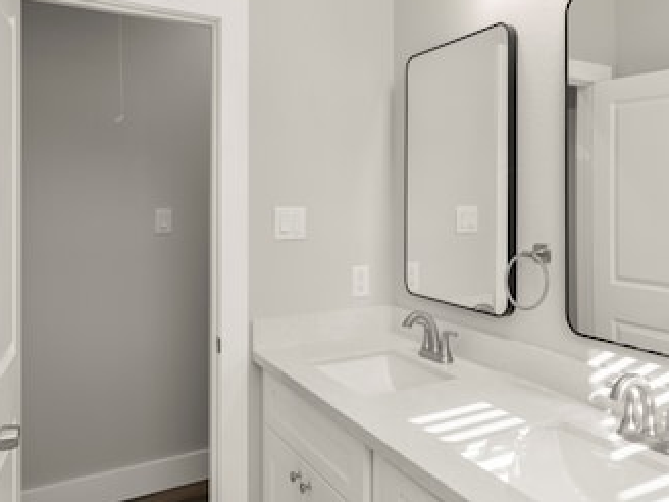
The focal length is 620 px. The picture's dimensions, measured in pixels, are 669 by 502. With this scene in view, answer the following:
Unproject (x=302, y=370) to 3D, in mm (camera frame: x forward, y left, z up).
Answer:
(1890, 78, -338)

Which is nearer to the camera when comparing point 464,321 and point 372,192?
point 464,321

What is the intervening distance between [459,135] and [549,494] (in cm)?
110

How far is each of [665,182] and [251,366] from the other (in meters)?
1.45

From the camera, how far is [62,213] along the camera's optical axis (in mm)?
2880

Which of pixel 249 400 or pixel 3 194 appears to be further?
pixel 249 400

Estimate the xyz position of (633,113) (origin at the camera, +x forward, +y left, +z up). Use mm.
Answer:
(1303, -675, 310)

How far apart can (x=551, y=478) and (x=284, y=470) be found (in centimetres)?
97

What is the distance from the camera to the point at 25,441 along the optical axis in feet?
9.61

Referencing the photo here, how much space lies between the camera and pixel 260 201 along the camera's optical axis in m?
2.16

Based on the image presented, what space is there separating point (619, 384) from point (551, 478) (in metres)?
0.23

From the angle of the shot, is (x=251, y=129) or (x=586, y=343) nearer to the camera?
(x=586, y=343)

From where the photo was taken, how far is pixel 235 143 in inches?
81.9

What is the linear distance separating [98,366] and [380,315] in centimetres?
138

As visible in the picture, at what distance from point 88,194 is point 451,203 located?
1.72m

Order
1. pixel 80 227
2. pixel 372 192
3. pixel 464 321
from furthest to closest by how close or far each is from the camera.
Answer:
pixel 80 227 → pixel 372 192 → pixel 464 321

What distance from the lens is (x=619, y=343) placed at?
1397mm

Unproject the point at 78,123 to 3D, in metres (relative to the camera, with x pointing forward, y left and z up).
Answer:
(2.88, 1.09, 0.57)

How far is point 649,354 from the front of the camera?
1.33 m

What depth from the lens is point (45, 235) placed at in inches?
113

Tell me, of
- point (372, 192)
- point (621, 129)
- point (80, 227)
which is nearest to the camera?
point (621, 129)

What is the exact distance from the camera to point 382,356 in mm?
2099

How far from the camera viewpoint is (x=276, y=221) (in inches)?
86.0
